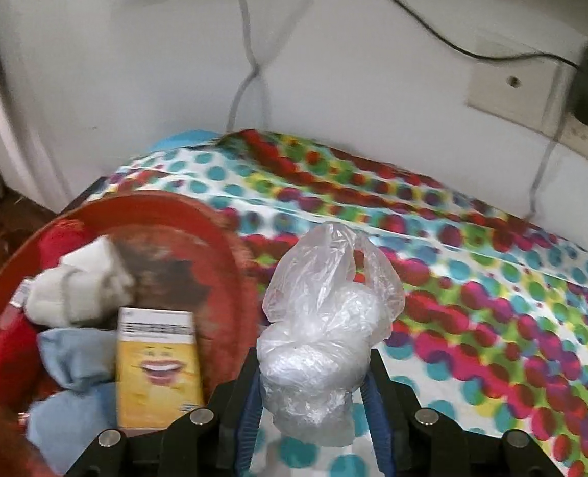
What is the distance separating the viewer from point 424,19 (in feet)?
0.77

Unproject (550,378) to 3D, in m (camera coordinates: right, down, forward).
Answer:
(0.210, 0.108, 0.173)

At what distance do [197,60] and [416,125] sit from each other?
31.1cm

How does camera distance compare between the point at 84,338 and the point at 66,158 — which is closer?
the point at 84,338

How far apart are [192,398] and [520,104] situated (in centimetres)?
37.4

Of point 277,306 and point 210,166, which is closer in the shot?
point 277,306

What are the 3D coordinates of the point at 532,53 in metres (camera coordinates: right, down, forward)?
(0.217, -0.186, 0.194)

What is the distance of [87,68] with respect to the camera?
1.613ft

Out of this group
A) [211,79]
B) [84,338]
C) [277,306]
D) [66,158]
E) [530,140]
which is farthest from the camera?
[66,158]

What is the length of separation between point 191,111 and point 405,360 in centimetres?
45.9

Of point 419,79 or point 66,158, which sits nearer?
point 419,79

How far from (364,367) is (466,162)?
307mm

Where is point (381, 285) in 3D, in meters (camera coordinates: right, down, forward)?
(0.033, 0.017, 0.114)

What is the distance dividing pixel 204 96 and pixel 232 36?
4.28 inches

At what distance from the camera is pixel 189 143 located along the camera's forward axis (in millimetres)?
387

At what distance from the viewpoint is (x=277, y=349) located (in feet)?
0.32

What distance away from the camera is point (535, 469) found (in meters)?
0.04

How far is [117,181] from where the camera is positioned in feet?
1.21

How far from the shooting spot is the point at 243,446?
0.07 meters

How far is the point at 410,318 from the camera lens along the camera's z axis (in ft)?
0.75

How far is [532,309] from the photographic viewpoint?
0.22 meters

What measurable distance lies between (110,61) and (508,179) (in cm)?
66.8

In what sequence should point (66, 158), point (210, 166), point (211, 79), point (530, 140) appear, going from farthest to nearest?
point (66, 158) → point (211, 79) → point (210, 166) → point (530, 140)
